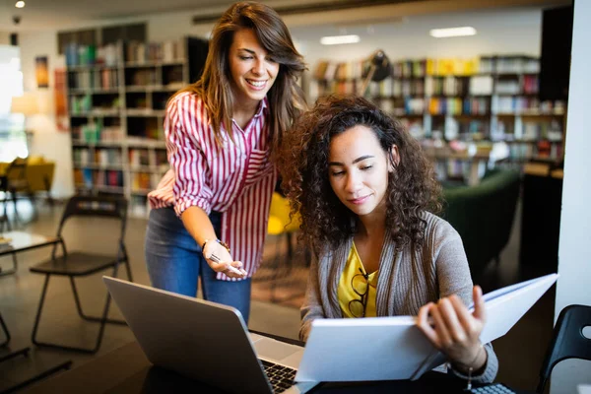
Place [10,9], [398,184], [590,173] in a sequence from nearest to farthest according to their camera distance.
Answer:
[398,184], [590,173], [10,9]

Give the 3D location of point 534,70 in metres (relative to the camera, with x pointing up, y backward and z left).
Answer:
(2.01, -8.20, -3.80)

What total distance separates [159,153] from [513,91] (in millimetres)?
5640

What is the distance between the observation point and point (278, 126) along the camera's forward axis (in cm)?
171

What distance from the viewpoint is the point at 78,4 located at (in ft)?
22.9

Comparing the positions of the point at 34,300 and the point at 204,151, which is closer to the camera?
the point at 204,151

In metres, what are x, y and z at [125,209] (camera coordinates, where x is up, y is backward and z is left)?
(-0.08, -3.25, 1.07)

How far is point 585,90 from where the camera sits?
1.55 m

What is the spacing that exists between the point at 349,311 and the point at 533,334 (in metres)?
2.31

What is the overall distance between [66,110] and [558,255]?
26.9ft

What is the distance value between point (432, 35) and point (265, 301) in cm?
681

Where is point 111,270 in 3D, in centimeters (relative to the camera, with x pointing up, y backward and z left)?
(-65, -456, 163)

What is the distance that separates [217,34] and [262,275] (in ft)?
10.2

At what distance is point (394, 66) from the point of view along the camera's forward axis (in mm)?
9180

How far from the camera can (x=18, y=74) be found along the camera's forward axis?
727 cm

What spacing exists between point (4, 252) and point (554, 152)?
7838 mm

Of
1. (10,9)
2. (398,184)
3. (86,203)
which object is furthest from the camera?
(10,9)

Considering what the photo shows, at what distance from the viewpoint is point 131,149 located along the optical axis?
7.67 m

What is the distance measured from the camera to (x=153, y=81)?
7.23 m

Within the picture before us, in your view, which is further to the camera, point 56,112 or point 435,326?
point 56,112

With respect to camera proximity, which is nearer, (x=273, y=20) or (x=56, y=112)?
(x=273, y=20)

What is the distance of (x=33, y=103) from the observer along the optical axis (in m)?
8.01

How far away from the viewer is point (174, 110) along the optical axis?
64.7 inches
